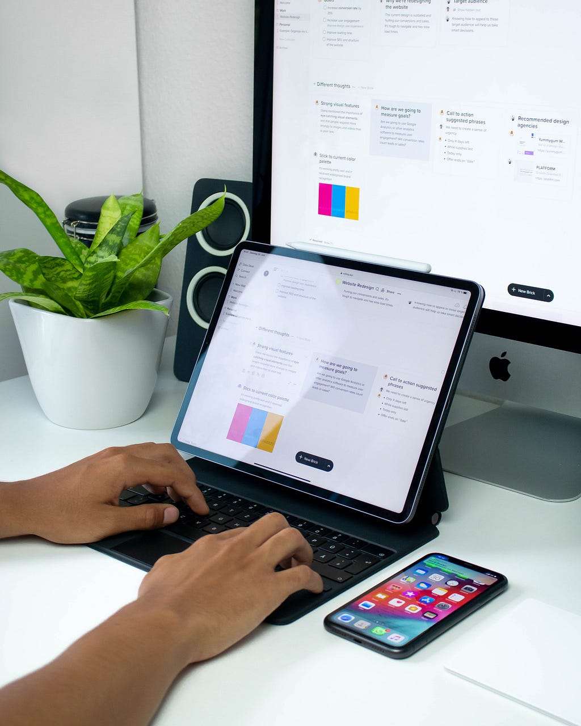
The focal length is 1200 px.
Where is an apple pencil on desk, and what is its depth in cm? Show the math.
Location: (360, 256)
Edge pixels: (286, 243), (430, 267)
Apparent span = √((430 − 286)² + (267 − 243)²) = 146 px
Physical span ≈ 14.2 cm
Distance = focal length × physical span / apparent span = 1200 × 14.2 / 146 = 116.7 cm
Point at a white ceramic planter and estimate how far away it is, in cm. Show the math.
Location: (92, 362)
Edge pixels: (25, 361), (158, 363)
Apparent span = √((158 − 25)² + (363 − 361)²) = 133 px
Physical span ≈ 14.4 cm
Distance = focal length × physical span / apparent span = 1200 × 14.4 / 133 = 129.9 cm
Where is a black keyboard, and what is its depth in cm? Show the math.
Location: (243, 513)
Edge pixels: (123, 492), (380, 565)
Apparent span = √((380 − 123)² + (565 − 492)²) = 267 px
Physical span ≈ 24.3 cm
Distance = focal length × physical span / apparent span = 1200 × 24.3 / 267 = 109.2 cm
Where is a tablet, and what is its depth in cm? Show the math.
Location: (328, 376)
Edge pixels: (184, 399), (463, 357)
Apparent span = √((463 − 184)² + (399 − 357)²) = 282 px
Physical span ≈ 27.1 cm
Distance = focal length × physical span / apparent span = 1200 × 27.1 / 282 = 115.3 cm
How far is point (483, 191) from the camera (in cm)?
118.3
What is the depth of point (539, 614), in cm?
97.5
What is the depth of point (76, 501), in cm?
107.2
